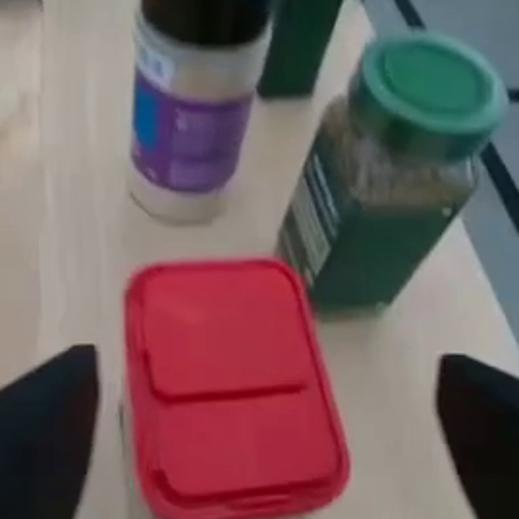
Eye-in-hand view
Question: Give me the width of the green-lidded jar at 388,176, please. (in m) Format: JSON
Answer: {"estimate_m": 0.052}

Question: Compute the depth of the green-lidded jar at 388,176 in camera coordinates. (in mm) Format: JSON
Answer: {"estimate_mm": 187}

